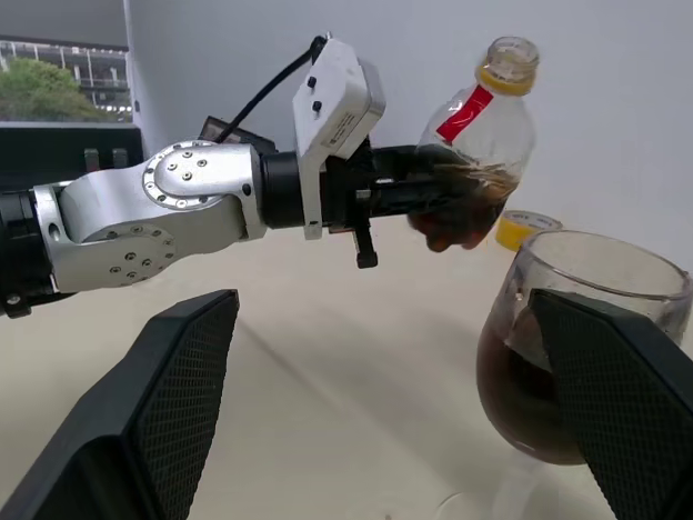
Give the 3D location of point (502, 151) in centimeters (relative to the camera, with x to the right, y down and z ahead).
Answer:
(9.0, -6.3, 25.5)

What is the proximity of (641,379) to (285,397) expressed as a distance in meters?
0.272

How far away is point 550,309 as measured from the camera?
0.097m

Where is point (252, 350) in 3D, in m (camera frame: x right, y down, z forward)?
(-0.076, 0.073, 0.353)

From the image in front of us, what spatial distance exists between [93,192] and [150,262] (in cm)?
4.7

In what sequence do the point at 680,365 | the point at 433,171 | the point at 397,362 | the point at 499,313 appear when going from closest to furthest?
the point at 680,365 < the point at 499,313 < the point at 433,171 < the point at 397,362

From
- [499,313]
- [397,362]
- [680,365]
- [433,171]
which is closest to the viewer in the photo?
[680,365]

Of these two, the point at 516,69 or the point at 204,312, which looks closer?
the point at 204,312

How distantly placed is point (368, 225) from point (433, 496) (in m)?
0.164

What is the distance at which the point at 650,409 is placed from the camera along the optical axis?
6.6 cm

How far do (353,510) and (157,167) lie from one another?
0.719 ft

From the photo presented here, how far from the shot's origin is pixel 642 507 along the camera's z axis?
67 mm

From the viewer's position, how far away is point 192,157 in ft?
0.801

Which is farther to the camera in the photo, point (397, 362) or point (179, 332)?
point (397, 362)

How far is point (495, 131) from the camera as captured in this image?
0.248 meters

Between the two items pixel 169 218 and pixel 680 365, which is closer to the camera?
pixel 680 365

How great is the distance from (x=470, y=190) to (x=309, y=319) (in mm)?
194

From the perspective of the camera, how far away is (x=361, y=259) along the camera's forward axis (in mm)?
268

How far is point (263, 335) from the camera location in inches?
14.64

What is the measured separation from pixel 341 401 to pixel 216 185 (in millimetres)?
175

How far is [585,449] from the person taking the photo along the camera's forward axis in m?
0.082

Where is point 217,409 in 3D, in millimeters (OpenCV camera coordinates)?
(-26, 30, 87)

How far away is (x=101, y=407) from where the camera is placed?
5.9 cm
